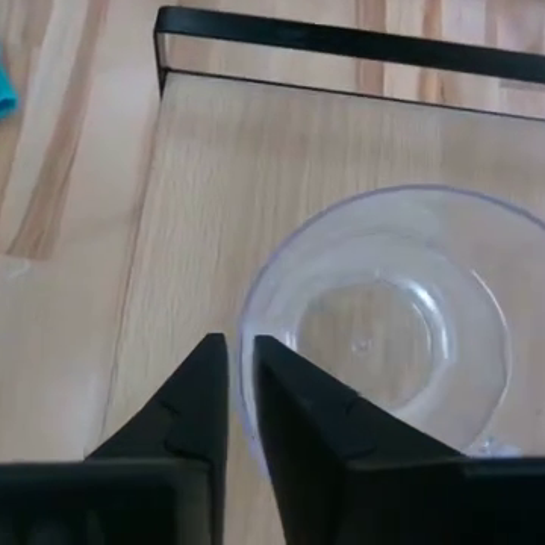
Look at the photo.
hand-cam up/down offset from the gripper axis to the shelf board located at (221,167): Up by 0.025 m
fingers to the shelf board located at (221,167) forward along the gripper's axis: 0.106 m
the shelf board located at (221,167) lateral displacement from the jaws: Left by 0.004 m
